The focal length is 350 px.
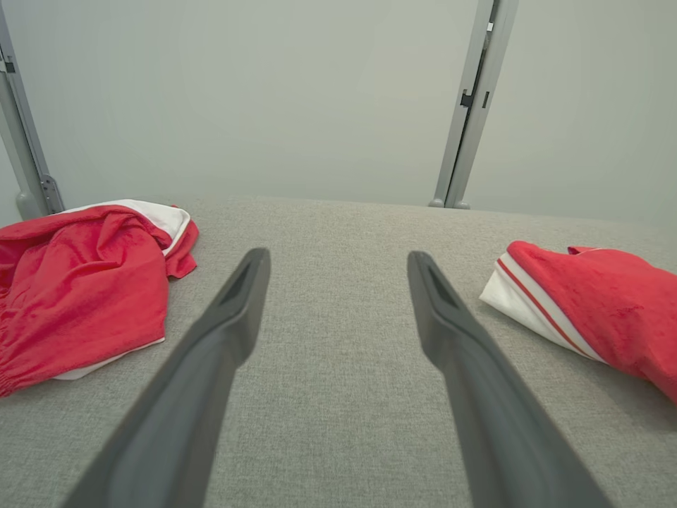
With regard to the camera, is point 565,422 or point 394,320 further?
point 394,320

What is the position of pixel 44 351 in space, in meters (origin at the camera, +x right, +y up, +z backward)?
(-0.184, -0.062, -0.205)

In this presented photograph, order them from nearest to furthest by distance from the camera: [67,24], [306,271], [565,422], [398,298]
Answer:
[565,422] < [398,298] < [306,271] < [67,24]

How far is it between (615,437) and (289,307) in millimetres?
242

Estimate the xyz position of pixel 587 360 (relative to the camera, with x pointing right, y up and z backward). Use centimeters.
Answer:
(19.2, -8.2, -26.8)

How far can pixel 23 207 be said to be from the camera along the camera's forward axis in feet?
2.253

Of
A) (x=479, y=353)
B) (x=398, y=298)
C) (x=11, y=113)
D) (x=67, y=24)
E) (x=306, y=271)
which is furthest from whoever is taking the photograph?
(x=11, y=113)

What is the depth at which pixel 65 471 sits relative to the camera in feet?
0.579

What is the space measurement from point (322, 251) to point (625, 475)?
0.926 feet

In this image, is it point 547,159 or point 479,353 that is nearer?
point 479,353

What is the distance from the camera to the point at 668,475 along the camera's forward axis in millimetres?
205

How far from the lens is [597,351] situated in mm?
245

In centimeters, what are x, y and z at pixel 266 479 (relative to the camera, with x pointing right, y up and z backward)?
(-3.9, -12.3, -18.7)

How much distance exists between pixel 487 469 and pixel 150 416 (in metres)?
0.058

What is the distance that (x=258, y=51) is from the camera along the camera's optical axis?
0.689 metres

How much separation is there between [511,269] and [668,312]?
99 mm

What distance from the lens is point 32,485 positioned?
0.557ft

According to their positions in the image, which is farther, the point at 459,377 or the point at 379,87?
the point at 379,87

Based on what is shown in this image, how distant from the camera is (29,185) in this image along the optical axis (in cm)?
76.9

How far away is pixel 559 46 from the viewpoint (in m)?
0.700

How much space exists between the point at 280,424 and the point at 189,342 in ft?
0.532

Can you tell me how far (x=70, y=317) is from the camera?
8.68 inches

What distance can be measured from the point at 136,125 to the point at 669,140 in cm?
125.6
